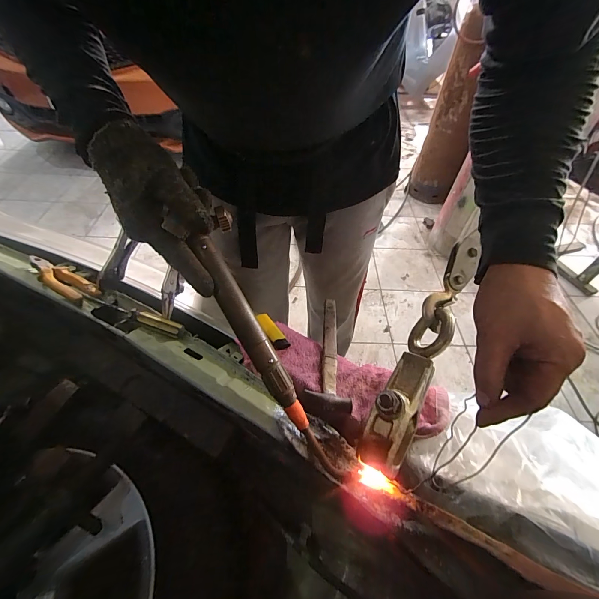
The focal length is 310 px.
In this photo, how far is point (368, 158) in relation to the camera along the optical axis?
493 millimetres

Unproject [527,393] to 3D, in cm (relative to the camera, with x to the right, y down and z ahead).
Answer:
(18.6, 7.7, 25.6)

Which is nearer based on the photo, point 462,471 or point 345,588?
point 462,471

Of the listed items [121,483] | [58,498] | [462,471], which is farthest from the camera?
[121,483]

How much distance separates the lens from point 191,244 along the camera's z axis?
1.021 ft

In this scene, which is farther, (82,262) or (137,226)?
(82,262)

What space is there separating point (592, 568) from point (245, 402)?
35.4 centimetres

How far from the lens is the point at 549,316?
241mm

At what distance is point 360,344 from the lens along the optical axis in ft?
4.29

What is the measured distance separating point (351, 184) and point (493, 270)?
301 mm

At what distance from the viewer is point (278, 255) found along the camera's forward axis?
0.68 m

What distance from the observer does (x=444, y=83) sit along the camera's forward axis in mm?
1633

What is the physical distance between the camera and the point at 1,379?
682mm

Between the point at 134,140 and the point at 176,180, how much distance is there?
62 millimetres

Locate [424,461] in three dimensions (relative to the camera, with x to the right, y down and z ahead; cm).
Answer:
(14.6, 18.8, 36.5)

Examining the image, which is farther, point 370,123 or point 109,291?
point 109,291

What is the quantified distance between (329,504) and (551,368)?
383 millimetres

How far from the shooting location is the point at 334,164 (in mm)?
480

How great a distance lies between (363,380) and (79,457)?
44.7 cm

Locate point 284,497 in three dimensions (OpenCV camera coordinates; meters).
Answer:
(-0.026, 0.341, 0.540)

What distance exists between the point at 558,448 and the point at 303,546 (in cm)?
38.6

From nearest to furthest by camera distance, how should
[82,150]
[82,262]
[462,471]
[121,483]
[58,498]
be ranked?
[82,150]
[462,471]
[58,498]
[121,483]
[82,262]

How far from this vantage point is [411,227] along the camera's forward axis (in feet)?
6.27
